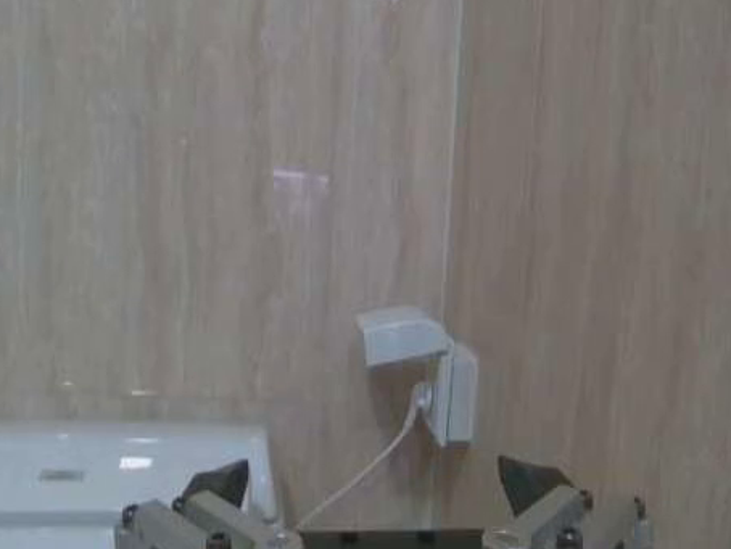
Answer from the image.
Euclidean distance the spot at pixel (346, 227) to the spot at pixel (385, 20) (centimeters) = 23.4
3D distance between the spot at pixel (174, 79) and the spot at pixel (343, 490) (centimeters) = 50.7
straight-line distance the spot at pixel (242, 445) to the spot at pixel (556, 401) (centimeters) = 35.5
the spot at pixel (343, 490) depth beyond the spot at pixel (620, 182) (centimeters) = 34.9
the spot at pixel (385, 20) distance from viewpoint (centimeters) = 78.1
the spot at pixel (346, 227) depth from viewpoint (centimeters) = 77.7
